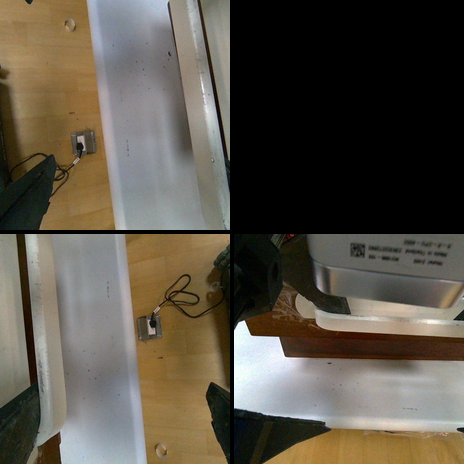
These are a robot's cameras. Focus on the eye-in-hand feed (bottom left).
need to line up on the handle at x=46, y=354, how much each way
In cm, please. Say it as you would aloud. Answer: four centimetres to the left, two centimetres up
